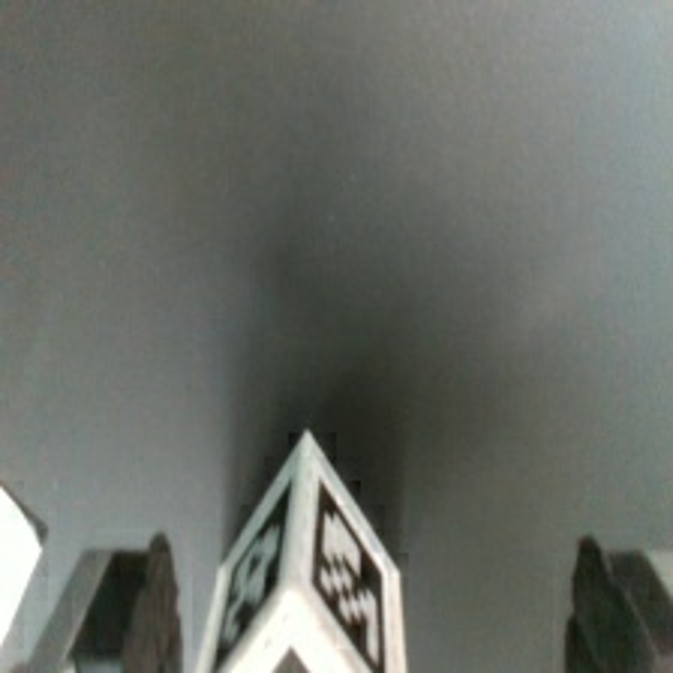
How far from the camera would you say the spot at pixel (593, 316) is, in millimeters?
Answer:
99 mm
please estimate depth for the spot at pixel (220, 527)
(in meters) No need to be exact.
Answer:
0.11 m
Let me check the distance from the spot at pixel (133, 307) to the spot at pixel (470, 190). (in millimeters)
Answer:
71 mm
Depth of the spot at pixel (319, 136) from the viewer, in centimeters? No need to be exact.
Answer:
9 cm
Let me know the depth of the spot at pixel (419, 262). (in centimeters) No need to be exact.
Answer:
10 cm
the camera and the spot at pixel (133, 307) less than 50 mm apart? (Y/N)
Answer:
N
